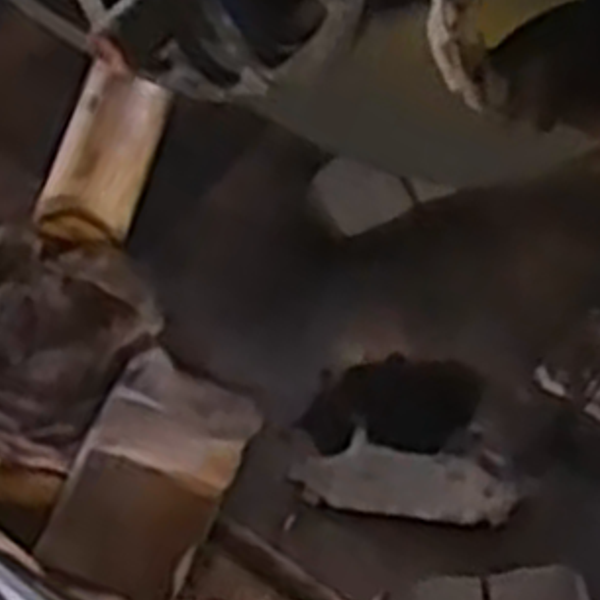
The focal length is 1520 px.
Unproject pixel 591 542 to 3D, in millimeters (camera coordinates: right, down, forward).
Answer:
(125, 104, 643)

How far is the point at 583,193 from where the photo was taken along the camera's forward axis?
71.5 cm

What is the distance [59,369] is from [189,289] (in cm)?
7.7

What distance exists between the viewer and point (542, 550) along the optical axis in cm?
64.2

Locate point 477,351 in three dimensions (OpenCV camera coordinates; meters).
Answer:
(0.082, 0.024, 0.701)

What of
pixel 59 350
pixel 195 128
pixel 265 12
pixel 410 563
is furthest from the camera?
pixel 195 128

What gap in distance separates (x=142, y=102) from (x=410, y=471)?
9.10 inches

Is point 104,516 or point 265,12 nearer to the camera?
point 265,12

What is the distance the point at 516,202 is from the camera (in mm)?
722

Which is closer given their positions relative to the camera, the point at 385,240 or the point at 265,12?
the point at 265,12

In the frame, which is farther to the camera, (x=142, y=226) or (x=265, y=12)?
(x=142, y=226)

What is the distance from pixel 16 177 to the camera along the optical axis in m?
0.809

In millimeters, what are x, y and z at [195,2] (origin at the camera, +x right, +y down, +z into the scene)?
(-20, -58, 302)

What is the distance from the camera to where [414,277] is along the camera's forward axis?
717 mm

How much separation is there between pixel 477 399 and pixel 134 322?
16.3cm

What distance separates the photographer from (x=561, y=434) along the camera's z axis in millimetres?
673

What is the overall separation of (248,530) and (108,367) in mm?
104

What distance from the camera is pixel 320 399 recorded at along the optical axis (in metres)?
0.695

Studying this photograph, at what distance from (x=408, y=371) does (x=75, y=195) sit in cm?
17.8

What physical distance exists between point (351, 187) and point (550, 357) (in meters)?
0.126

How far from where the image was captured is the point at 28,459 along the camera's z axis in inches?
26.30

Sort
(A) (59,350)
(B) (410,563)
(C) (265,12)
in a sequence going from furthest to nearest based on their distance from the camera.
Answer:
(A) (59,350)
(B) (410,563)
(C) (265,12)

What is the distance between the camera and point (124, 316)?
714 millimetres
